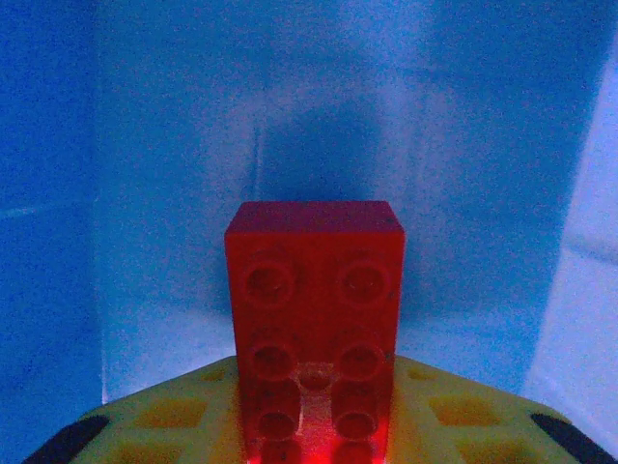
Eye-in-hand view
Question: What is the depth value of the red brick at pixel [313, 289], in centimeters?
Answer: 6.8

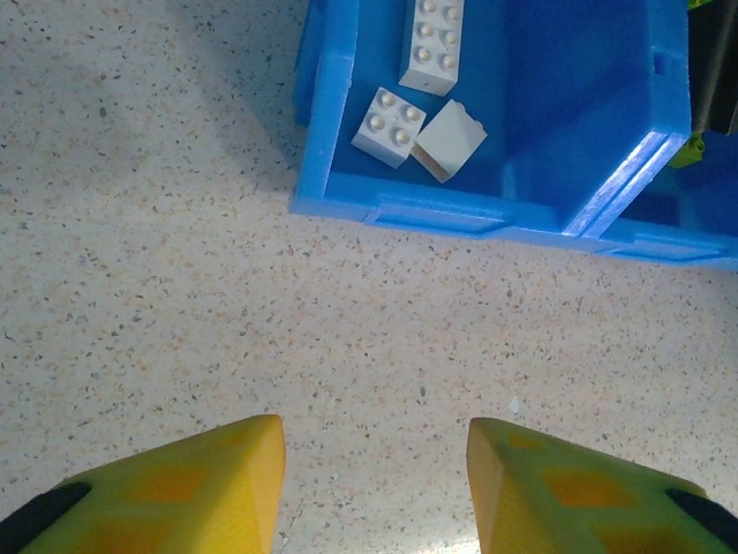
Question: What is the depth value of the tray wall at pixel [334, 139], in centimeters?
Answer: 17.2

